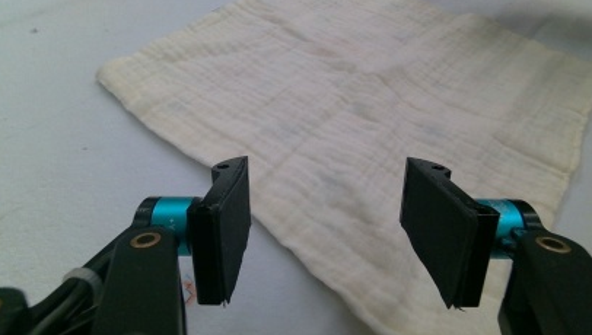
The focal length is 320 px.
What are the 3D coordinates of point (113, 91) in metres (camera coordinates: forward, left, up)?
(0.215, 0.126, 0.053)

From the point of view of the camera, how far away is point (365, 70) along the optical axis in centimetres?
24.8

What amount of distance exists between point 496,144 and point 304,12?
21.5 centimetres

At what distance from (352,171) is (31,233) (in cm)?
16.1

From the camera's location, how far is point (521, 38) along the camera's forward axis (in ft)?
0.965

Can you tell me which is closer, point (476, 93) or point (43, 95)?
point (43, 95)

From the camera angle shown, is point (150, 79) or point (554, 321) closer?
point (554, 321)

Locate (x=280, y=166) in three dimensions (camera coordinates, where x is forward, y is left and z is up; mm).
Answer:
(179, 9, 0)

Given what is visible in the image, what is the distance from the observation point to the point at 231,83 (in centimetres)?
22.7

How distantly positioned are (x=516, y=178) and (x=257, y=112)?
0.530 ft

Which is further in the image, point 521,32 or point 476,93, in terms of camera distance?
point 521,32

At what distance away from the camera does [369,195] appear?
16.9cm

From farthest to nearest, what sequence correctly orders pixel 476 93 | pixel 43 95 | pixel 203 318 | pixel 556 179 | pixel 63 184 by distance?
pixel 476 93, pixel 43 95, pixel 556 179, pixel 63 184, pixel 203 318

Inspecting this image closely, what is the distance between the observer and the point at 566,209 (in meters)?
0.171

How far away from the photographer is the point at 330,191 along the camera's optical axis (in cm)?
16.9

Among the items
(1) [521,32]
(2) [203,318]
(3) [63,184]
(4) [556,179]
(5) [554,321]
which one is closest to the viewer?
(5) [554,321]

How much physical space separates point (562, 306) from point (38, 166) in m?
0.221

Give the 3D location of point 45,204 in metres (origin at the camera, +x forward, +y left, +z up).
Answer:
(0.156, 0.125, -0.019)

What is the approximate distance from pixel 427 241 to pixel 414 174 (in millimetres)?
20

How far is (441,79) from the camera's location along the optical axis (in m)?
0.245

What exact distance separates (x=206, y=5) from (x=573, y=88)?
32.7 centimetres

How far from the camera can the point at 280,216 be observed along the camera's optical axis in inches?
6.21

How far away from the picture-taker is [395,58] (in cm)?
26.1
